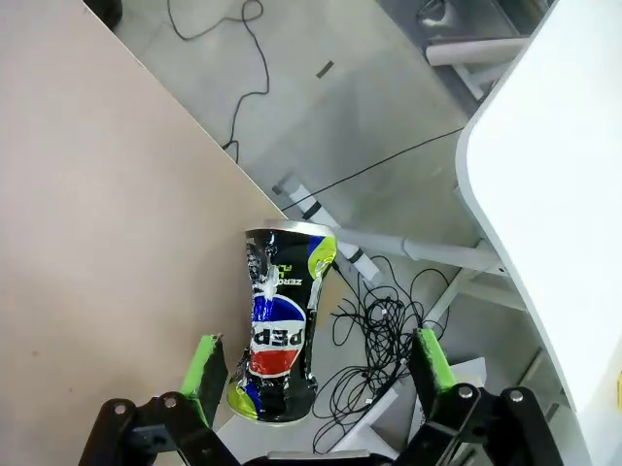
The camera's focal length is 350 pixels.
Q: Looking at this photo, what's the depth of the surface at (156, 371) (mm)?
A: 199 millimeters.
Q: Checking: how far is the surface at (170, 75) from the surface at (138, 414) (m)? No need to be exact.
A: Approximately 1.17 meters.
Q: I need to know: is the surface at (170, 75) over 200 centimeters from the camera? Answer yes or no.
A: No.
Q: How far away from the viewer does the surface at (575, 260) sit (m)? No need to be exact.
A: The depth is 0.39 meters.
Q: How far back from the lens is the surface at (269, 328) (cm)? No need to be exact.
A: The surface at (269, 328) sits about 18 centimeters away.
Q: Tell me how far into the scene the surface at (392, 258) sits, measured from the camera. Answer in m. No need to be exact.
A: Looks like 1.32 meters.
